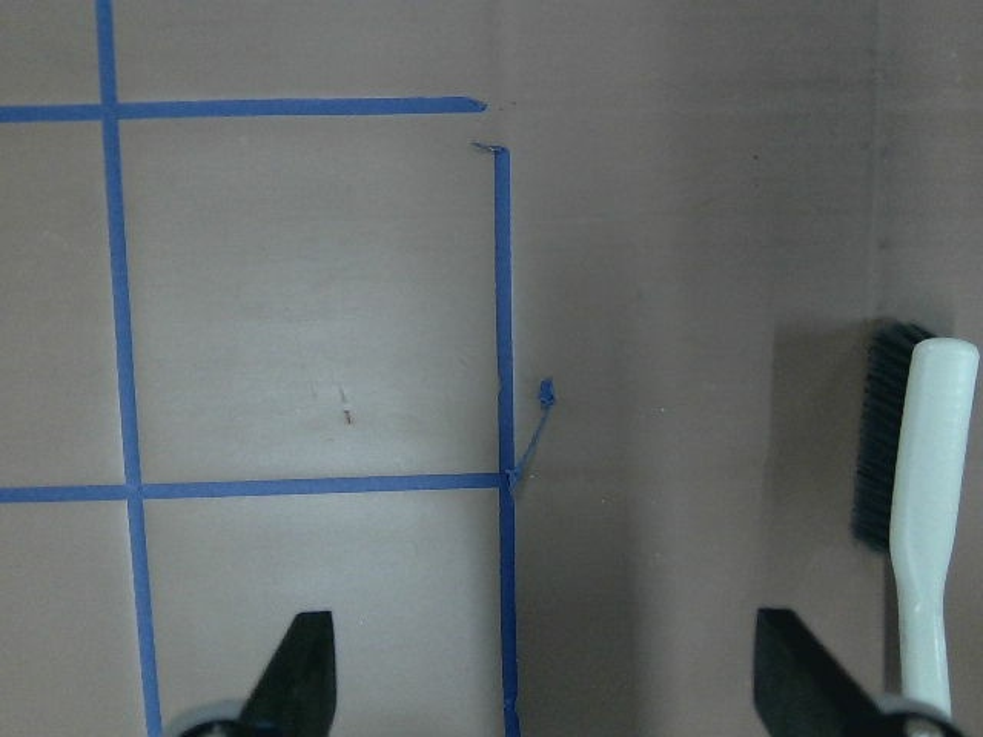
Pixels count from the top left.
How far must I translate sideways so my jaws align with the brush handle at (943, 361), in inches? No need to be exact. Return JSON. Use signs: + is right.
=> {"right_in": 10}
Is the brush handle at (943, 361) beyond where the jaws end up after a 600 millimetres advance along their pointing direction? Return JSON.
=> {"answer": false}
